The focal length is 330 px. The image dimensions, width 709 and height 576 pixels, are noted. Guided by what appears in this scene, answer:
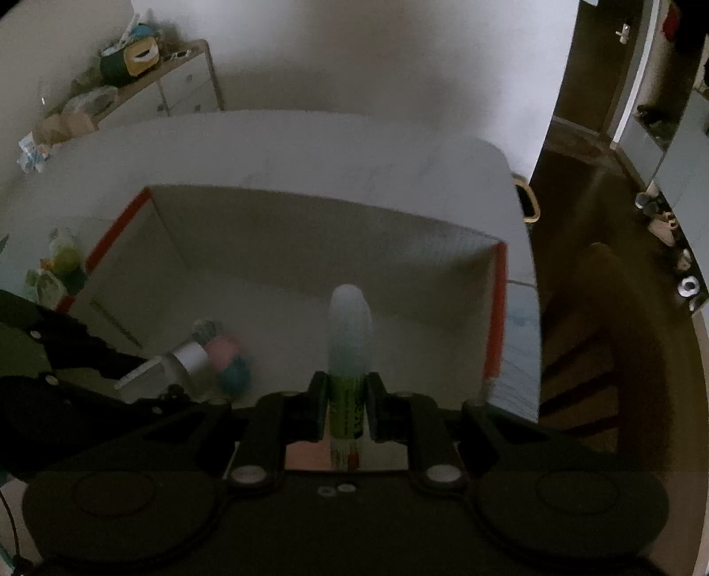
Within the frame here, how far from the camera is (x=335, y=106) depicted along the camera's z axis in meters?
1.05

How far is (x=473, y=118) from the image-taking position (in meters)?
0.95

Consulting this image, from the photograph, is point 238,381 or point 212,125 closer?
point 238,381

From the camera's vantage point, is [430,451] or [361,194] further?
[361,194]

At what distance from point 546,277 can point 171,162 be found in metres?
1.40

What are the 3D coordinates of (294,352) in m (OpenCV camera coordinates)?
(-0.042, 0.038, 0.249)

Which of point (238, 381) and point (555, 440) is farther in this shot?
point (238, 381)

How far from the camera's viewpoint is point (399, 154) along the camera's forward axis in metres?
0.39

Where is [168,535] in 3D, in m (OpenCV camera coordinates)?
(-0.028, 0.036, 0.036)

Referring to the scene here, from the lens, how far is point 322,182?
365 mm

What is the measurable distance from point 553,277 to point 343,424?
1.44 meters

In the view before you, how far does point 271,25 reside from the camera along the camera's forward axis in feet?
2.63

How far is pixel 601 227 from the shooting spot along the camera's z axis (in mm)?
1391

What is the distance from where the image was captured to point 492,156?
392 mm

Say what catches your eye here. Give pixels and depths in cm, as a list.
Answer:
- cabinet (177, 89): 83.4 cm
- pale rounded cap (348, 336): 11.8 cm
- box (309, 231): 21.6 cm

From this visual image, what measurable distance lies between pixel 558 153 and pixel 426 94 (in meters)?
1.47

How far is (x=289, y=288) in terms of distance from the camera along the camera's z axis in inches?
11.00

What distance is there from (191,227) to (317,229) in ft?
0.39
